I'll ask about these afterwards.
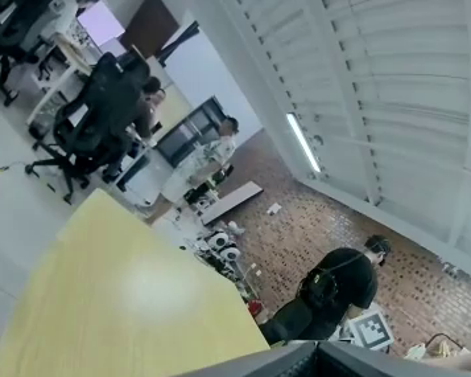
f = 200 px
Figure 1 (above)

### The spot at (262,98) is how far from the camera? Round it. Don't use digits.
three hundred ninety-two centimetres

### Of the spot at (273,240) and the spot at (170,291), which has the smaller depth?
the spot at (170,291)

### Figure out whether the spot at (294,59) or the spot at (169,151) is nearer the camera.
the spot at (294,59)

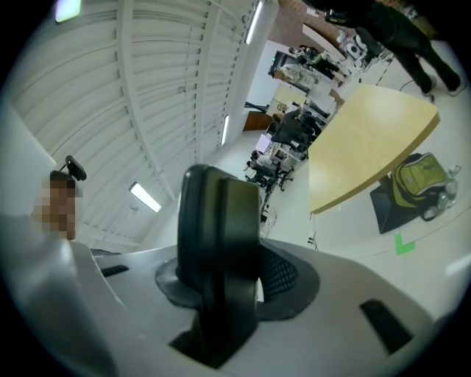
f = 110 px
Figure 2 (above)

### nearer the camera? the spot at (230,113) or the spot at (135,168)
the spot at (135,168)

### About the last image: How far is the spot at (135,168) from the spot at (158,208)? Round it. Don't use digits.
one hundred three centimetres

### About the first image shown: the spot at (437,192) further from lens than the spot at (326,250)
no

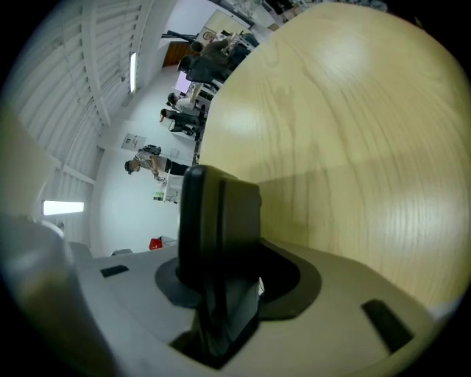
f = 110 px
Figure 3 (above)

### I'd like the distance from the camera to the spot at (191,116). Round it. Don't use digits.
one hundred ninety-eight centimetres

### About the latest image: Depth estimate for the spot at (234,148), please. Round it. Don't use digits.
twenty-three centimetres

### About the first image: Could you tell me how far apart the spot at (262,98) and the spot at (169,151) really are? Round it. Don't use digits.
five hundred forty-four centimetres

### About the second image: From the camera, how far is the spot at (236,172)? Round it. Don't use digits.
four hundred twenty-seven centimetres

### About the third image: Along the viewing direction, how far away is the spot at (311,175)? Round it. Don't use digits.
ten centimetres

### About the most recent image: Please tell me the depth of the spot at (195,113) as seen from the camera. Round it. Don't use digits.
two hundred one centimetres

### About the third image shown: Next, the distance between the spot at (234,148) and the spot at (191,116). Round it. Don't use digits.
two hundred thirty-nine centimetres

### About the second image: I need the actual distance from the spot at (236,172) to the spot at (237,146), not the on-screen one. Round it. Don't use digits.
one hundred sixty-three centimetres

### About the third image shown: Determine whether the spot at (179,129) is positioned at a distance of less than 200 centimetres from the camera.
no

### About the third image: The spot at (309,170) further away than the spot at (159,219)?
no

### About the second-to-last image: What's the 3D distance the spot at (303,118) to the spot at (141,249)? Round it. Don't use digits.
five hundred twenty-three centimetres

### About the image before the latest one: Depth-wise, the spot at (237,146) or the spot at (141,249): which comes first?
the spot at (141,249)

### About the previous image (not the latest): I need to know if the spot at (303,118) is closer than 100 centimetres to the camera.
no

